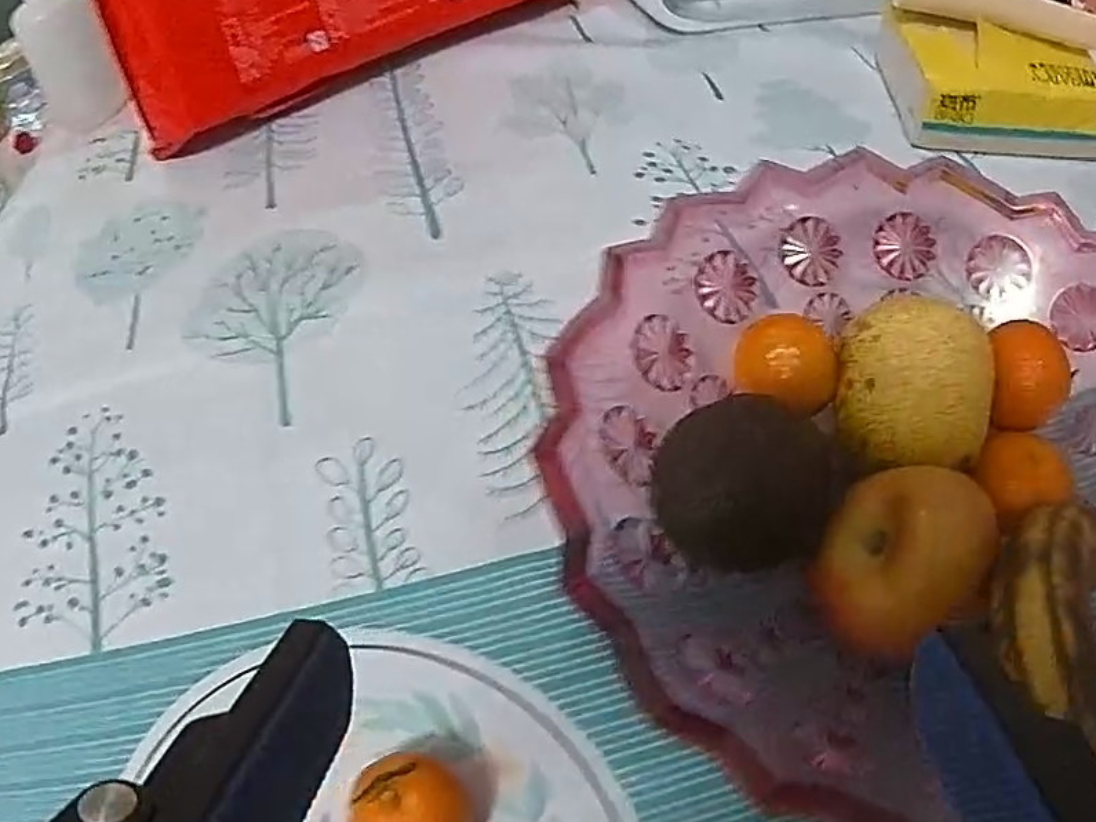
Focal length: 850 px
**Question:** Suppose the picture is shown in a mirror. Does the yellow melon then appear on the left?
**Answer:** yes

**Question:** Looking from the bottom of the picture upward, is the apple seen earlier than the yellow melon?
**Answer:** yes

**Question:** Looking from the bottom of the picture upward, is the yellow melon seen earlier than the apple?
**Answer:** no

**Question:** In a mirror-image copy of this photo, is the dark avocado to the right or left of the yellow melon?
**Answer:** right

